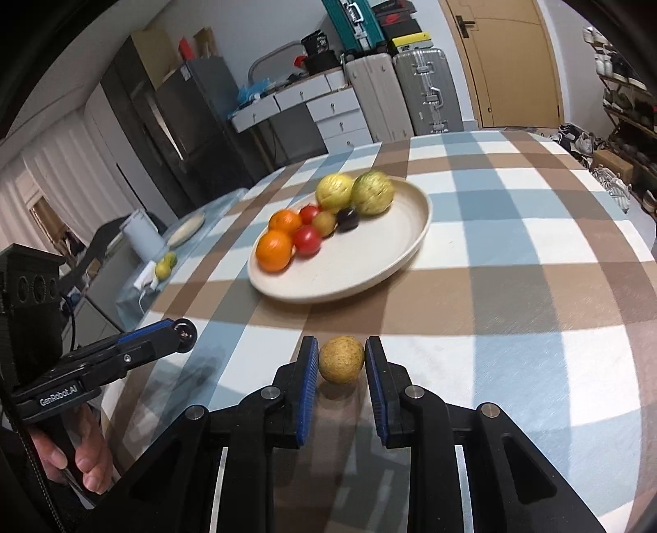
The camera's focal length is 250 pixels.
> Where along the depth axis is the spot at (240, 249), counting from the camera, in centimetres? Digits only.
31.7
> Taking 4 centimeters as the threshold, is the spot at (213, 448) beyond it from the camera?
yes
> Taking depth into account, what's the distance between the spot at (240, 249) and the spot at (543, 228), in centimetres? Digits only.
34.5
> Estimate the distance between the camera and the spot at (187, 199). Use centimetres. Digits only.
217.9
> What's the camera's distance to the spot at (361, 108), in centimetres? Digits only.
150.1
